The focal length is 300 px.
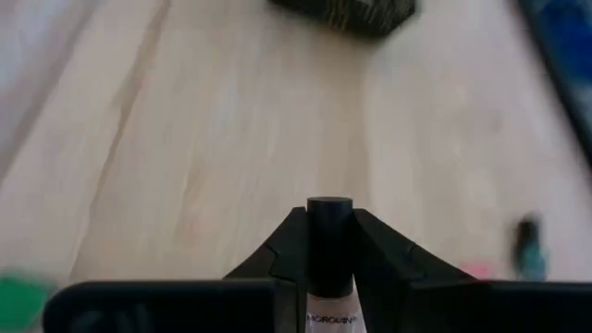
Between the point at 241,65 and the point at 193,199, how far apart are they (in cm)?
12.5

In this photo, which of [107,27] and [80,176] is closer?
[80,176]

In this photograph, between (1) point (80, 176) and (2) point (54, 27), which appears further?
(2) point (54, 27)

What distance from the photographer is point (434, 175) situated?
27.0 centimetres

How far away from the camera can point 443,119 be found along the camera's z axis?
0.31m

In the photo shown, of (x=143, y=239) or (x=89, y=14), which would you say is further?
(x=89, y=14)

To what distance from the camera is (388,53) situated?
1.074ft

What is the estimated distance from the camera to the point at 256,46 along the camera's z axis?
10.49 inches

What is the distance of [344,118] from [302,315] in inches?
8.40

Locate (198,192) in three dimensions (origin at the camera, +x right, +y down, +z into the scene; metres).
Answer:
(-0.064, 0.016, 0.192)

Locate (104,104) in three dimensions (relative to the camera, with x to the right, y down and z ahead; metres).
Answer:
(-0.129, -0.042, 0.197)

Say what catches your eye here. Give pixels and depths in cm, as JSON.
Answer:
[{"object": "round black cap", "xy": [328, 243], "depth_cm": 9.2}]

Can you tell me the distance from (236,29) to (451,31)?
296 millimetres

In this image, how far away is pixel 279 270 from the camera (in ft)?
0.20

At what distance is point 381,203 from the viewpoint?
9.34 inches

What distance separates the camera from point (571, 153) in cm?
36.2

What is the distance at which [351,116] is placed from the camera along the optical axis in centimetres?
26.9
